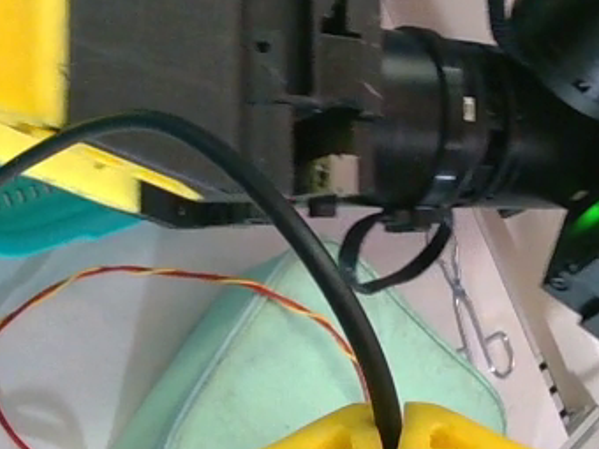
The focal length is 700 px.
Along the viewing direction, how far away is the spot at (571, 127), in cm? 20.7 cm.
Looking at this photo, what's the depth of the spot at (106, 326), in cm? 50.1 cm.
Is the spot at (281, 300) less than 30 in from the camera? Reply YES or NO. YES.
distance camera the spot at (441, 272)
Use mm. 712 mm.
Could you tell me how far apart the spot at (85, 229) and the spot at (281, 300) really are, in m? 0.139 m.
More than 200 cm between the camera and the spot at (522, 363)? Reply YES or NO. NO.
